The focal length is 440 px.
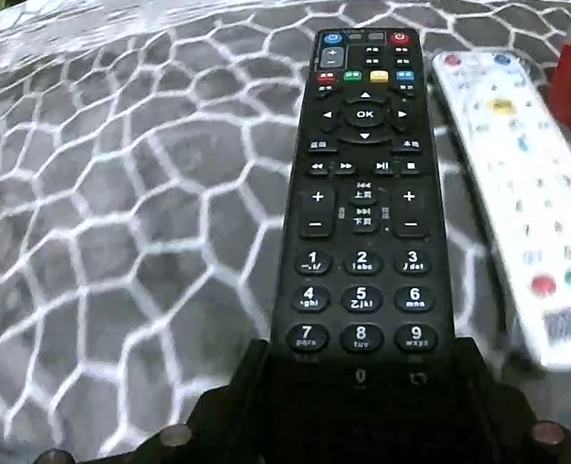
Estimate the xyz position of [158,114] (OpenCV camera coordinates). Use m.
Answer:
(-0.062, -0.056, 0.200)

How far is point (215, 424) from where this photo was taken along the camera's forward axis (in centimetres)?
8.5

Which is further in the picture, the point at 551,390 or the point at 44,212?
the point at 44,212

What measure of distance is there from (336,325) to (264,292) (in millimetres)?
34

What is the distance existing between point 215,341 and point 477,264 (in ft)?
0.292

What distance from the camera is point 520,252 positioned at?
12.5 centimetres

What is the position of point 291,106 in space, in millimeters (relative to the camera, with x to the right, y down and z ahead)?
(2, -56, 190)

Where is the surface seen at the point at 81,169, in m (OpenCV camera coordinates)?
(-0.097, -0.029, 0.189)

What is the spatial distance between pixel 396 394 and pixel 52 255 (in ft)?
0.472

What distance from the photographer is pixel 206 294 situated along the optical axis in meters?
0.144

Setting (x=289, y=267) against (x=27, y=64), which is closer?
(x=289, y=267)

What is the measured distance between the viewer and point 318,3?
9.49 inches

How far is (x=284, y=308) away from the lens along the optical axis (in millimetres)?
120

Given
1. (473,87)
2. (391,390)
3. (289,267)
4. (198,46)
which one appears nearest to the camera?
(391,390)

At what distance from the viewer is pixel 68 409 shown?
0.128 m

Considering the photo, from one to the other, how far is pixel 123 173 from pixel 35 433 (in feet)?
0.365

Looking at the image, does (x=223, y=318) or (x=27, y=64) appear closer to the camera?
(x=223, y=318)

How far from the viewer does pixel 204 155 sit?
0.588 feet

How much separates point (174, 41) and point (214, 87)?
6.2 cm

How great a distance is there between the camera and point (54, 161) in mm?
196

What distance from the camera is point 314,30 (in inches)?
8.78

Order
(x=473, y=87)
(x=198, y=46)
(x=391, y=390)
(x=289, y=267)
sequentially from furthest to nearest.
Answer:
(x=198, y=46)
(x=473, y=87)
(x=289, y=267)
(x=391, y=390)

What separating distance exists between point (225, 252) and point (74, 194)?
0.084 metres
